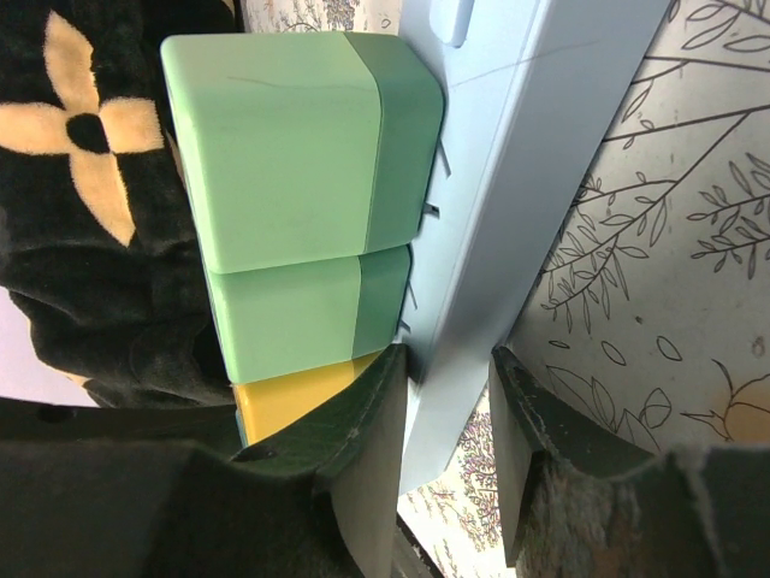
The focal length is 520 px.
Q1. How far is the black flowered cushion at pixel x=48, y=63 laterally from where the fingertips are? Report lengths in mm. No need to be exact.
A1. About 262 mm left, I think.

Q2. The black flowered cushion — depth? Report lengths in mm. No need to be exact.
A2. Close to 334 mm.

